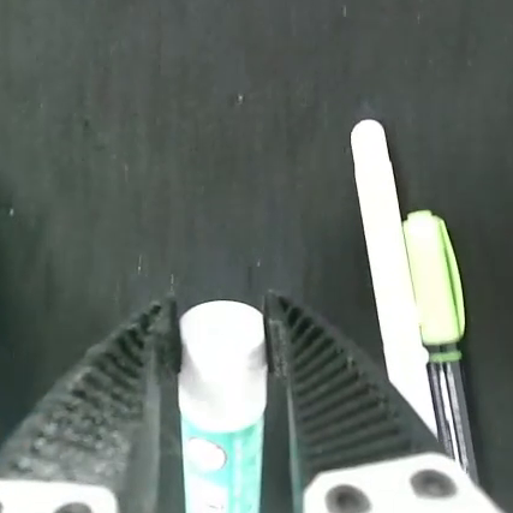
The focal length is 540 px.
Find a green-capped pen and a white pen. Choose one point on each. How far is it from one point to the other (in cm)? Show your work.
Green-capped pen: pixel (435, 285), depth ~ 17.4 cm
White pen: pixel (383, 249), depth ~ 18.0 cm
Offset in the image plane ~ 1.9 cm
Depth offset = 18.0 - 17.4 = 0.6 cm
Straight-line distance = sqrt(offset in the image plane**2 + depth offset**2) = sqrt(1.9**2 + 0.6**2) = 2.0 cm
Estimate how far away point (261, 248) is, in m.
0.190
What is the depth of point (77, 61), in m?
0.203
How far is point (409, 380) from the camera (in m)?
0.174
